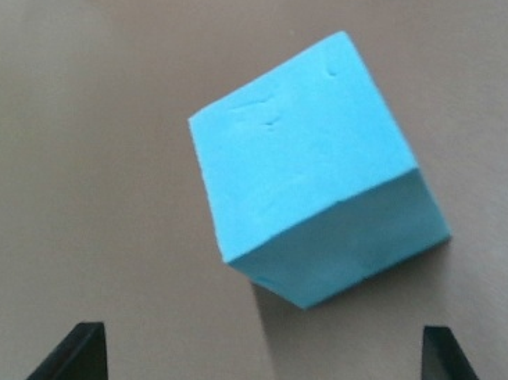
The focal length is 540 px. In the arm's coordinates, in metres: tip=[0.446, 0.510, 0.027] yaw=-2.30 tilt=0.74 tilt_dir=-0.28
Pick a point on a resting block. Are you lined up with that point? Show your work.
Resting block: pixel (321, 201)
Where the gripper would land, going straight down: (314, 356)
Offset right in the picture ≈ 0.026 m
Offset up in the picture ≈ 0.033 m
Picture right, in the arm's axes = (cos(yaw), sin(yaw)) = (cos(-2.30), sin(-2.30)) = (-0.666, -0.746)
Picture up, in the arm's axes = (-sin(yaw), cos(yaw)) = (0.746, -0.666)
Move = offset right · picture right + offset up · picture up = 0.026 · (-0.666, -0.746) + 0.033 · (0.746, -0.666) = (0.007, -0.041) m
New position = tip + move = (0.446, 0.510) + (0.007, -0.041) = (0.453, 0.469) m
Length of the move = √(0.007² + (-0.041)²) = 0.042 m
Lined up (within 0.02 m)? 0.042 ≥ 0.02, so no
